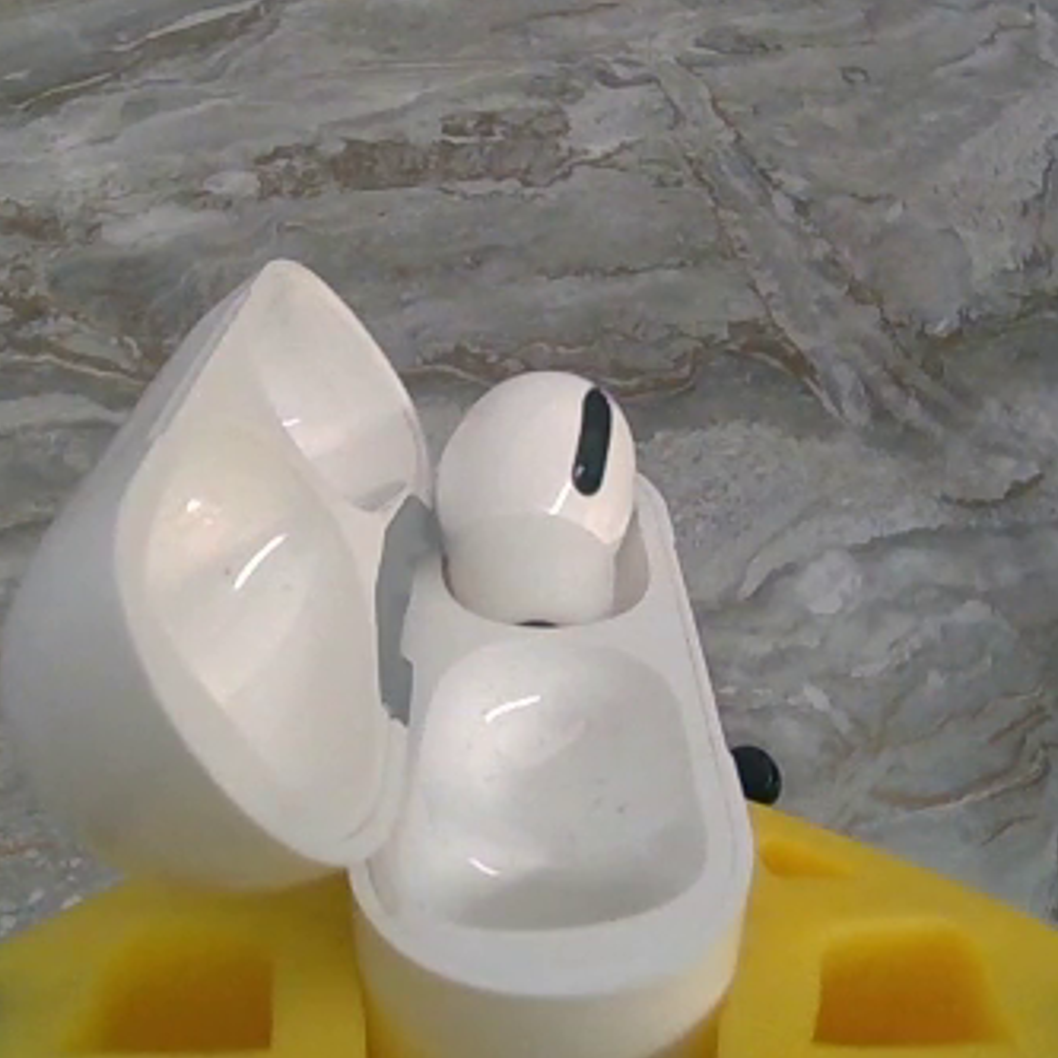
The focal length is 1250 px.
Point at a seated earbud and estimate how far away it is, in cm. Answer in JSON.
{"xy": [532, 490], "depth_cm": 7.5}
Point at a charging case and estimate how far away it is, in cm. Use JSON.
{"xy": [554, 840], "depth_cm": 6.3}
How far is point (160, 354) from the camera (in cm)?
35.6
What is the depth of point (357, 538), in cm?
7.2
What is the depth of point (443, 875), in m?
0.062
